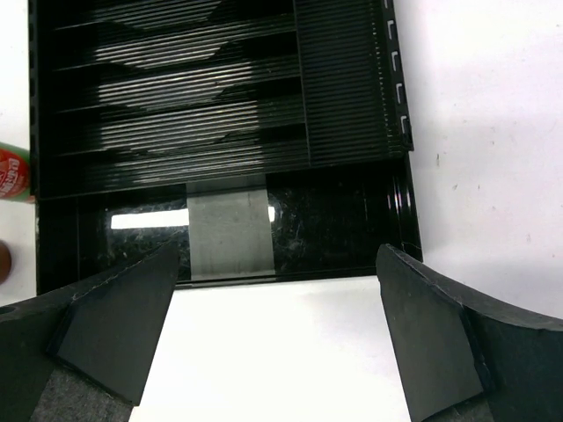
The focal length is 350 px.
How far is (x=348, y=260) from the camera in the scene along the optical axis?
31.2 cm

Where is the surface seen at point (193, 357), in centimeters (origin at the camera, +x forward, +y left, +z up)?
(32.3, 8.9, -13.9)

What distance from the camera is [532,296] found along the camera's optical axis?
11.46 inches

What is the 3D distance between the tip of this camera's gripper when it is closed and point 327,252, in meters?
0.17

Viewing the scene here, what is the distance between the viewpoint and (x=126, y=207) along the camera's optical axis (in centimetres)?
34.2

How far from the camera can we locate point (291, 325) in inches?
12.39

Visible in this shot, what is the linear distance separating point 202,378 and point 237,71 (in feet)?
0.95

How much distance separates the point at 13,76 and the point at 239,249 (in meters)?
0.31

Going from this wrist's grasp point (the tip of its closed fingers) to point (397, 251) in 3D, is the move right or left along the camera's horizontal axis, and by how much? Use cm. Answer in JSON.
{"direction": "right", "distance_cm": 4.7}

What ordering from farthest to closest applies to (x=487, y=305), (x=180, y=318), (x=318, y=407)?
1. (x=180, y=318)
2. (x=318, y=407)
3. (x=487, y=305)

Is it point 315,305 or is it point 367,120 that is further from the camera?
point 315,305

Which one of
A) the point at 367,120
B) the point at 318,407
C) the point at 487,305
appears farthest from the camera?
the point at 318,407

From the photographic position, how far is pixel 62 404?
7.8 centimetres

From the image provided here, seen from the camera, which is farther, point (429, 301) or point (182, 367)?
point (182, 367)

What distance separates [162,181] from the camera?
322 millimetres

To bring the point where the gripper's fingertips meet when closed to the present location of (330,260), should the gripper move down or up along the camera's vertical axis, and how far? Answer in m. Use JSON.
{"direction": "down", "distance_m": 0.028}

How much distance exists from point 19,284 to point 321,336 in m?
0.31

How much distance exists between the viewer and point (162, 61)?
33.6 cm

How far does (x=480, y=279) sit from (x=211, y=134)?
0.27 meters

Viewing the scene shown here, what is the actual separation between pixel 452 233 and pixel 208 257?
0.22 meters

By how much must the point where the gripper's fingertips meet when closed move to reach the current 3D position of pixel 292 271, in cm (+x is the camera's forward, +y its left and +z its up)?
(16.8, -0.9, -3.8)

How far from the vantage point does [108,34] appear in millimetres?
338

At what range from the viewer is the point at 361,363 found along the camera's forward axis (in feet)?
1.00

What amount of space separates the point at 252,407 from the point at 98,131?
299 mm

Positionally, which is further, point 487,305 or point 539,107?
point 539,107

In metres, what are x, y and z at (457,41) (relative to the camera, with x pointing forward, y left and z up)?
(0.318, -0.157, 0.155)

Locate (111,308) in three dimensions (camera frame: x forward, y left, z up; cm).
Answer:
(9.6, 5.0, -2.8)
